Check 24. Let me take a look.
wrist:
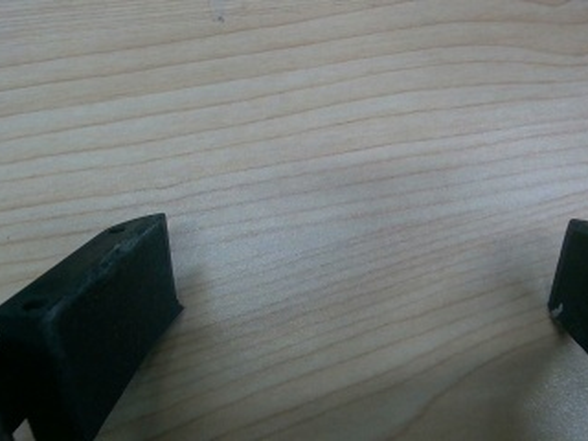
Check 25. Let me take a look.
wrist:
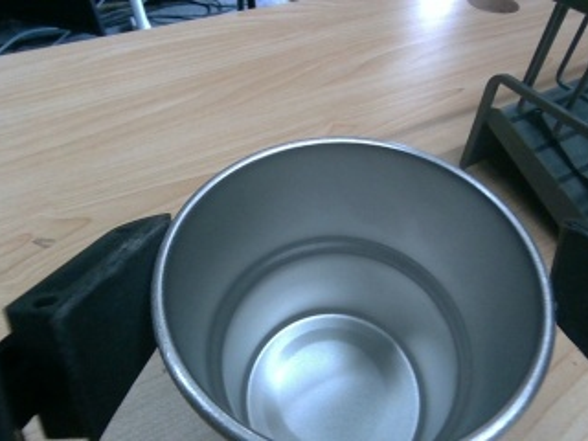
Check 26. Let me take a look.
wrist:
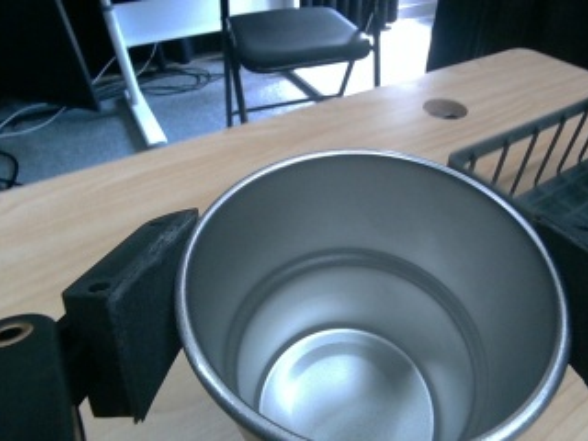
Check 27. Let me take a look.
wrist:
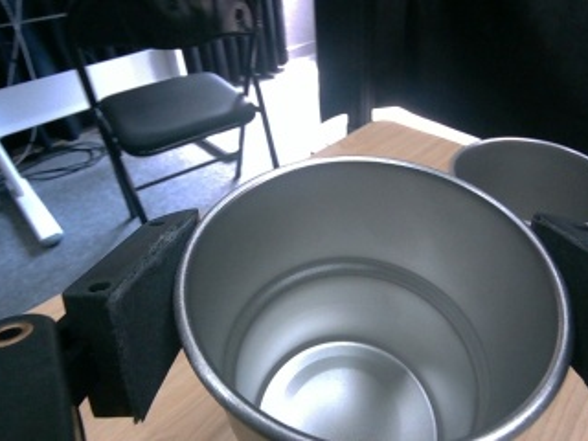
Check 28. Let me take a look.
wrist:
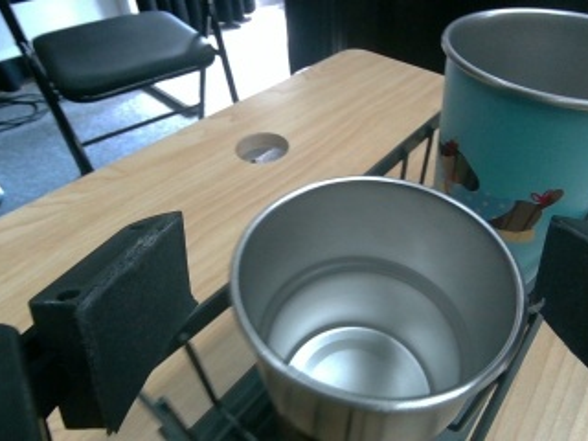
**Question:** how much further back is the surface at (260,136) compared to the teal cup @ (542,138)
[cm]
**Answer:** 27.1 centimetres

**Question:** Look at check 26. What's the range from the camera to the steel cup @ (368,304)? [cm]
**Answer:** 12.7 centimetres

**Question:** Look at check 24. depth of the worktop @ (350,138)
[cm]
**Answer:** 11.8 centimetres

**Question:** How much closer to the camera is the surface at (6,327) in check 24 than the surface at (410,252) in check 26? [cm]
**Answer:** 5.8 centimetres

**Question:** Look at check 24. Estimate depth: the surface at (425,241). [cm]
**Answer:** 10.3 centimetres

